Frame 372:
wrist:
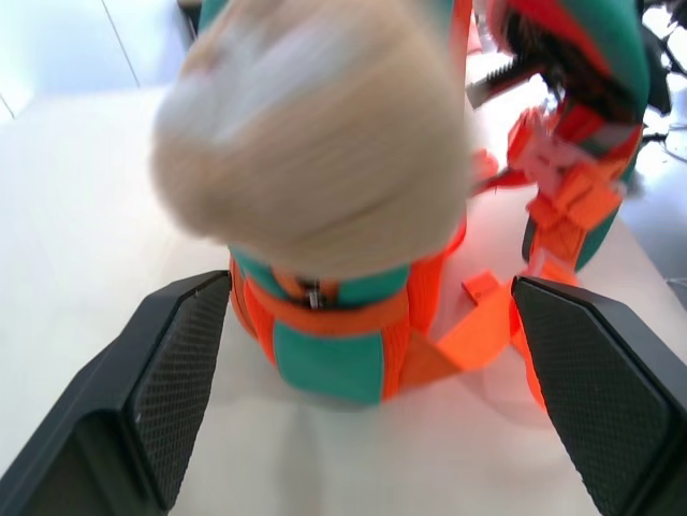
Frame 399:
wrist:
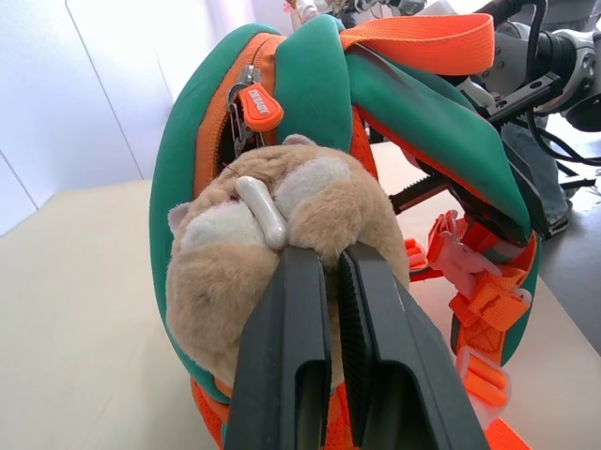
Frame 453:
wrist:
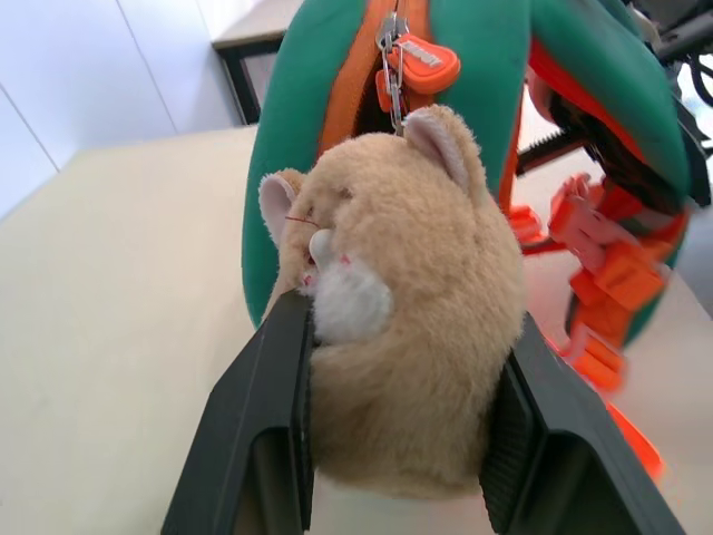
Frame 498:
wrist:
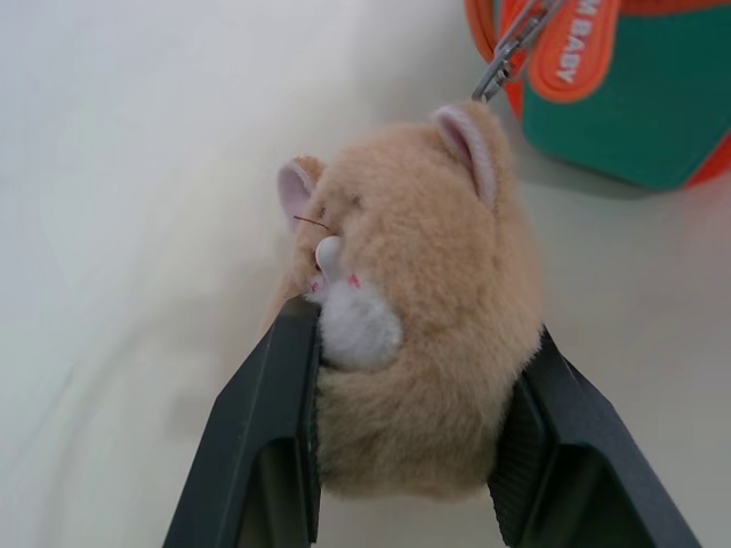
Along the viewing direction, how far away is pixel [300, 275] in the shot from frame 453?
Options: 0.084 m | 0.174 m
0.084 m
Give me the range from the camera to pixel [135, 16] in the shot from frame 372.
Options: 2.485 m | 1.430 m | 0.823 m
0.823 m
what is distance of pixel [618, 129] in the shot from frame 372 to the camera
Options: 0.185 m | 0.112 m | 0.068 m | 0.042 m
0.185 m
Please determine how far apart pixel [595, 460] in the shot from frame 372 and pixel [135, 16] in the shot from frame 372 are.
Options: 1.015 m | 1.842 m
1.015 m
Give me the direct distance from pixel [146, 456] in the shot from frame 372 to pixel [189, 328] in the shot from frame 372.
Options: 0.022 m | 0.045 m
0.022 m
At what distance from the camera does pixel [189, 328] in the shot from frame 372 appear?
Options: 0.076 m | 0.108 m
0.076 m
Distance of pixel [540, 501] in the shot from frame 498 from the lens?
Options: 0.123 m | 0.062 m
0.062 m
